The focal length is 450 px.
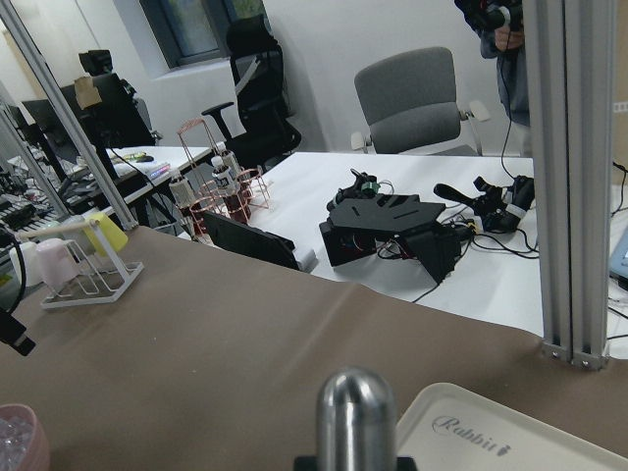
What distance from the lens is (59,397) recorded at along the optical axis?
0.800 metres

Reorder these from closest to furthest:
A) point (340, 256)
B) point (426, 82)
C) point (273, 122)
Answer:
point (340, 256), point (426, 82), point (273, 122)

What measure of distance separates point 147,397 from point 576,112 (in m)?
0.705

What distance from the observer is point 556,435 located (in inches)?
18.95

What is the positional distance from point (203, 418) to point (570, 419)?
0.476 meters

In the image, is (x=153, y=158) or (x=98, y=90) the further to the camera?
(x=153, y=158)

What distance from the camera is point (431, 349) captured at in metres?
0.639

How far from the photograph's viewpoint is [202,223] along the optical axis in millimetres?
1316

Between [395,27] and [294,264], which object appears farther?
[395,27]

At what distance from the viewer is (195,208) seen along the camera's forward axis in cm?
134.4

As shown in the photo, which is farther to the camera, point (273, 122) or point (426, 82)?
point (273, 122)

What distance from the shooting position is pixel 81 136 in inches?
47.32

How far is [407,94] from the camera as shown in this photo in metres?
2.101

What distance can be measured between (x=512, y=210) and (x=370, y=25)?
81.15 inches

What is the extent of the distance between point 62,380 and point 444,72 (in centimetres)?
188.6

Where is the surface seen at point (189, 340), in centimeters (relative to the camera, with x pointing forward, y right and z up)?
(82.2, -22.7, -19.4)

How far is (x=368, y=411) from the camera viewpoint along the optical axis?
0.122 meters

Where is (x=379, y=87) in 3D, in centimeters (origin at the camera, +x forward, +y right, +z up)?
(209.7, 29.6, 67.6)

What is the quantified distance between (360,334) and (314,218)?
620 mm

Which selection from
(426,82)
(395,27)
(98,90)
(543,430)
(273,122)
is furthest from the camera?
(273,122)

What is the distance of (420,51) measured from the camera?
6.648 ft

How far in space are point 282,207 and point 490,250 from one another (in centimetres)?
66.5

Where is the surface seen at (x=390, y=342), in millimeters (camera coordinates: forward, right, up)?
(672, 111, -161)
